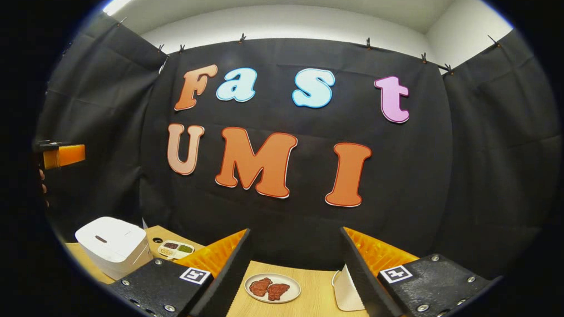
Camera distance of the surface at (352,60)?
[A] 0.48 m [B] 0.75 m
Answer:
[B]
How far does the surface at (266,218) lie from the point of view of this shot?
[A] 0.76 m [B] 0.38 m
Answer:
[A]
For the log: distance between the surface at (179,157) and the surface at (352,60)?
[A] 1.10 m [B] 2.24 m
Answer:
[A]
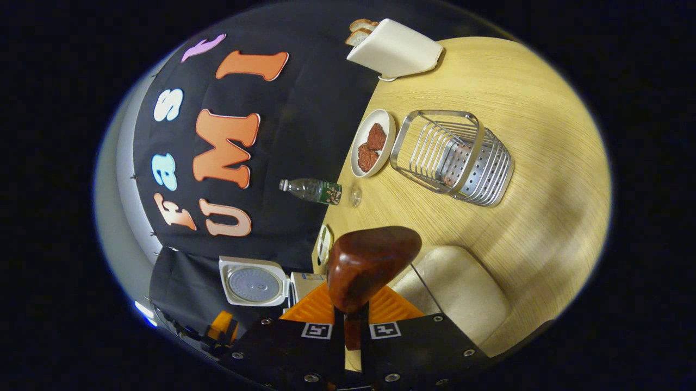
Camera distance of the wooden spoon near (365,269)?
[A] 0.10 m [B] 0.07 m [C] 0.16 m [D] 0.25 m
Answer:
[B]
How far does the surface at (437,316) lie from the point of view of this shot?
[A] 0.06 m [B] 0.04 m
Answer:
[A]
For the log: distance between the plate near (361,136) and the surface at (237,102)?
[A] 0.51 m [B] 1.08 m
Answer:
[A]
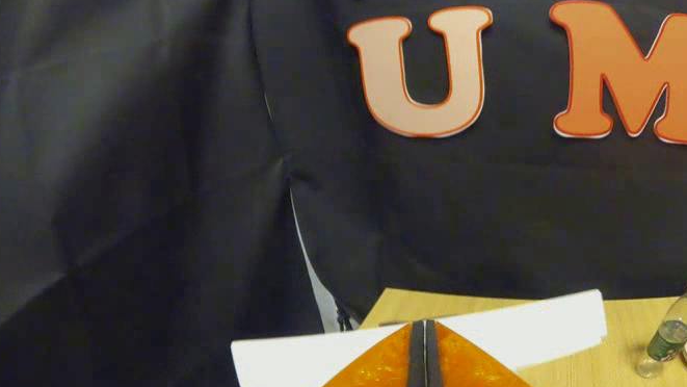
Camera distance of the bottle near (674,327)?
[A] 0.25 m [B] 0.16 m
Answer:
[A]
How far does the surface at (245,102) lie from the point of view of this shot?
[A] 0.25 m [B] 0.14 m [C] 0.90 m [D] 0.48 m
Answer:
[C]
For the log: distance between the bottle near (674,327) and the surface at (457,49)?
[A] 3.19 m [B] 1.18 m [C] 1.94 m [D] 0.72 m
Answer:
[D]
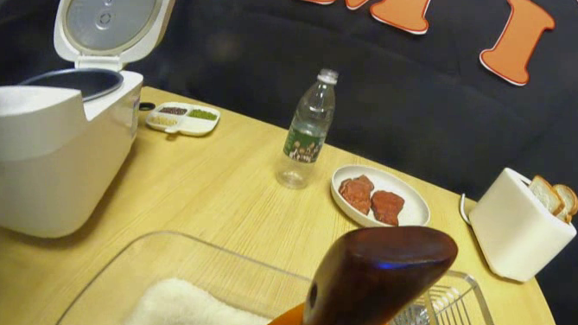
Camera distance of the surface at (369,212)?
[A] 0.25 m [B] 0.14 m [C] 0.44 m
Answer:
[C]
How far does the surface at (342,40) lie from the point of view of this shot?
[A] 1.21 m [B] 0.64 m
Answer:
[B]
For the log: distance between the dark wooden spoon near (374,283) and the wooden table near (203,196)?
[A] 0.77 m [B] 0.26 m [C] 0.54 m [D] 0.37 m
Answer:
[D]
